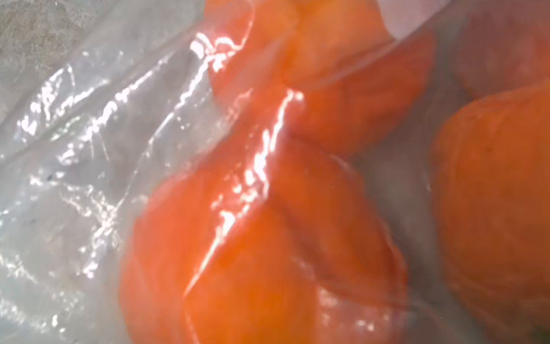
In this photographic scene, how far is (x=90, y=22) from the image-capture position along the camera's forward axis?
174 millimetres

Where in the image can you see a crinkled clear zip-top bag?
(42, 230)

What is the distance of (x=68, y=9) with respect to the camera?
0.176 metres

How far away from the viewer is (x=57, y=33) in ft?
0.562

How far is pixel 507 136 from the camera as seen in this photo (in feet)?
0.339

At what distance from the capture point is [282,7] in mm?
100

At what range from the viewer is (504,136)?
103 millimetres

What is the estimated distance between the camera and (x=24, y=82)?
162 mm

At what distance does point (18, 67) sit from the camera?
164 mm
